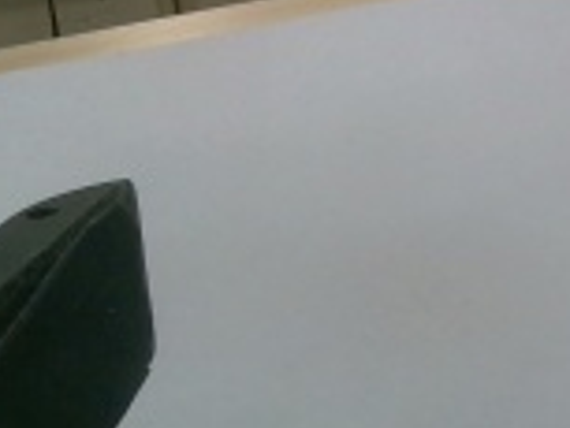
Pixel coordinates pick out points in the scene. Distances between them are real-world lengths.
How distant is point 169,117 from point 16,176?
0.213ft

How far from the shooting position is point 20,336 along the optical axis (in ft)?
0.247

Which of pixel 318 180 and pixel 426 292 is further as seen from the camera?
pixel 318 180

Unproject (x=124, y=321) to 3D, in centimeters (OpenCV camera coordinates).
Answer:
(-1.7, 1.2, 9.4)

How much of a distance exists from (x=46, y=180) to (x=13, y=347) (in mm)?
258

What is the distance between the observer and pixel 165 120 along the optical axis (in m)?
0.356

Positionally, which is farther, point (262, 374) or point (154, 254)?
point (154, 254)

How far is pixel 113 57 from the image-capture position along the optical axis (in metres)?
0.416

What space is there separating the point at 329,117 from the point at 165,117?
7.0cm

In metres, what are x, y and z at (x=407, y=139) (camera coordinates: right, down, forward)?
(0.049, -0.030, 0.321)

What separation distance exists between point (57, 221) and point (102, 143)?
0.263 meters

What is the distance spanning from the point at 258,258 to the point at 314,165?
2.32 inches

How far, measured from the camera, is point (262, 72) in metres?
0.388

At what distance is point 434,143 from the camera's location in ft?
1.041

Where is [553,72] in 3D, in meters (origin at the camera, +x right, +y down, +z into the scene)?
(0.125, -0.066, 0.362)

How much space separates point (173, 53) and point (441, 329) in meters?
0.238

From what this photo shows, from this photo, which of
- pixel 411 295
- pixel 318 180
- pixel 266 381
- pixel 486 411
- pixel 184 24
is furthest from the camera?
pixel 184 24

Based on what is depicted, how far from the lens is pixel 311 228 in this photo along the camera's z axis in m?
0.278

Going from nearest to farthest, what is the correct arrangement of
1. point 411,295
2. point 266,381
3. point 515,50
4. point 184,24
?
1. point 266,381
2. point 411,295
3. point 515,50
4. point 184,24

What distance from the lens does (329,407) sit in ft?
0.690

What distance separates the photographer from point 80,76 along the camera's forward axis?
402 millimetres

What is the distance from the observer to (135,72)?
400 mm

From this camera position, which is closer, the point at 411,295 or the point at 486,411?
the point at 486,411
